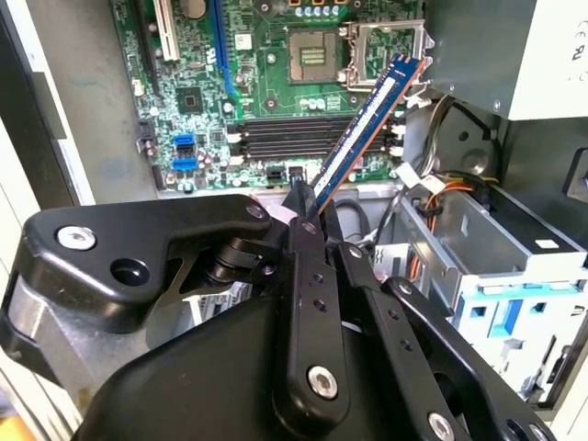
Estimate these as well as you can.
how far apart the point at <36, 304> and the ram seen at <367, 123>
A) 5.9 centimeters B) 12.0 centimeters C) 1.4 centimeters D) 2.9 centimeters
B)
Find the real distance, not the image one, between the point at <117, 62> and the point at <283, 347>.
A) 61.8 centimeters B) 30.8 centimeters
B)
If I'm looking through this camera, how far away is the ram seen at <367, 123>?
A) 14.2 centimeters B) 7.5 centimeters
A)
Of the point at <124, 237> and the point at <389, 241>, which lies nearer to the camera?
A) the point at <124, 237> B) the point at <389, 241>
A)
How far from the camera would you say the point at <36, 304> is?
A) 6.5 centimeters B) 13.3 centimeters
A)
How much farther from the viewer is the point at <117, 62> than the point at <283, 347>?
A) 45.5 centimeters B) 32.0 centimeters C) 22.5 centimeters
C)
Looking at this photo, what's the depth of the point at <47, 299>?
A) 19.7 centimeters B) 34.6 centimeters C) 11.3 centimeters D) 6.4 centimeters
D)
